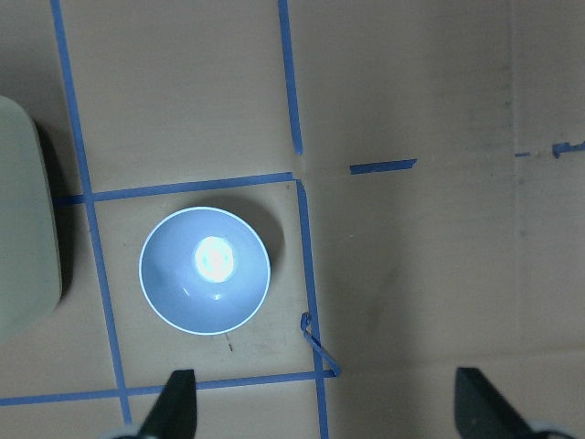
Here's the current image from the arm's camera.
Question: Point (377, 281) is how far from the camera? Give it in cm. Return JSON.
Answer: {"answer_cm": 48.9}

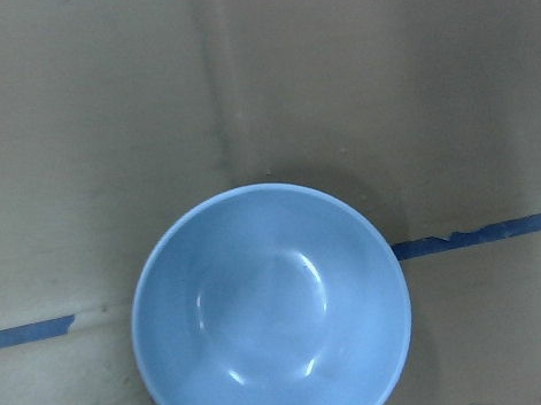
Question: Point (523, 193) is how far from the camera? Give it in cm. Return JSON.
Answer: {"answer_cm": 32.2}

